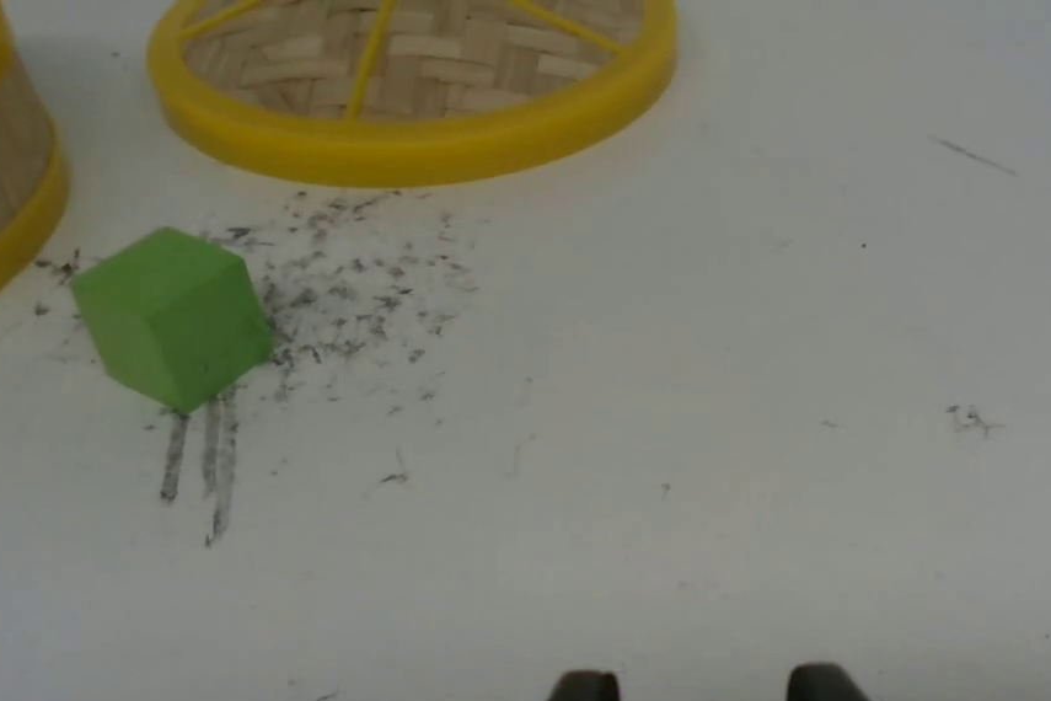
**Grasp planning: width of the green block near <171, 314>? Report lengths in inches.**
I'd say 1.8 in.

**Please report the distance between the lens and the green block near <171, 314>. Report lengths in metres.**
0.277 m or so.

